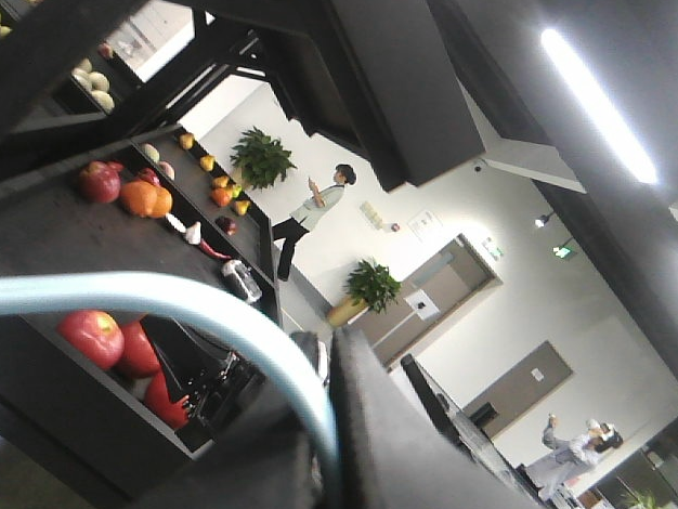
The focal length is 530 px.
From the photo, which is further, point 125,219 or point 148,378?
point 125,219

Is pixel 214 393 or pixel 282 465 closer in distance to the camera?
pixel 282 465

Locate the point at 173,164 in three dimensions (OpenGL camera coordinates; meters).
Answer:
(-0.745, 0.408, -2.388)

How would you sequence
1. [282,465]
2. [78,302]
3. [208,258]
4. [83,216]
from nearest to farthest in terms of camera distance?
1. [282,465]
2. [78,302]
3. [83,216]
4. [208,258]

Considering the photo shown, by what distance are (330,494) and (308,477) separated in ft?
0.059

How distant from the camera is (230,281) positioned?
1.779m

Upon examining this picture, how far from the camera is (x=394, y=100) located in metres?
0.661

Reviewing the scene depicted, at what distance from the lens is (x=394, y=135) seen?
2.219 ft

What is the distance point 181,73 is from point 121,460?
4.153ft

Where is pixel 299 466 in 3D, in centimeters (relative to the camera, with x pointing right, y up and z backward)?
(-0.5, -2.7, -6.9)

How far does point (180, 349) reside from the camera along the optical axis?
45.2 cm

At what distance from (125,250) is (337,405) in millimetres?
1292

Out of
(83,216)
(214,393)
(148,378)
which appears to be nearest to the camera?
(214,393)

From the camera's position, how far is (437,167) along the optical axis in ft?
2.262

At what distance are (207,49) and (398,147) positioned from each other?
1202 mm

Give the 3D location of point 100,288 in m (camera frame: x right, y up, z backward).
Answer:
(-0.040, -0.006, -0.090)

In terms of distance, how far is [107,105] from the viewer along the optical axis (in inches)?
74.13

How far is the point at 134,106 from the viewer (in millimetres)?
1678

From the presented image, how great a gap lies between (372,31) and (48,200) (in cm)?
83.2

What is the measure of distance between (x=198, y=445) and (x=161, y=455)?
0.408 m

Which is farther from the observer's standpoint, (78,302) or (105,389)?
(105,389)

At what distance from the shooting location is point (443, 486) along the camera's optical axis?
6.4 centimetres

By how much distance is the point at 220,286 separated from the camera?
1.669 meters
